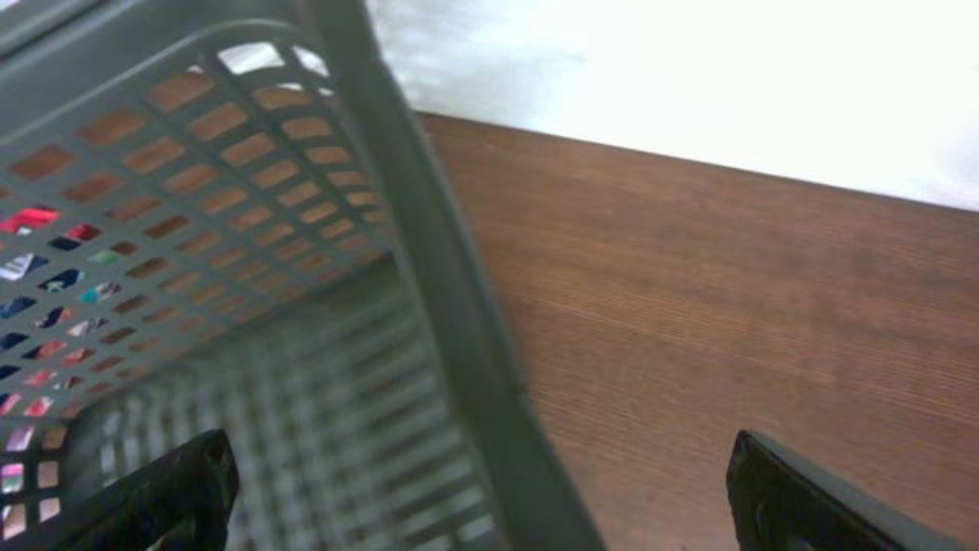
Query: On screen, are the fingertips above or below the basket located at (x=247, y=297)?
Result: In the picture, the fingertips are below the basket located at (x=247, y=297).
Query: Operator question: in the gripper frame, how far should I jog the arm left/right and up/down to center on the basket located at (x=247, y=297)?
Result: Go 185 mm to the left and 103 mm down.
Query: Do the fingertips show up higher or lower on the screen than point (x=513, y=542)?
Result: In the picture, the fingertips appear higher than point (x=513, y=542).
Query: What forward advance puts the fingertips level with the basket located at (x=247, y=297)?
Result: Still 265 mm.
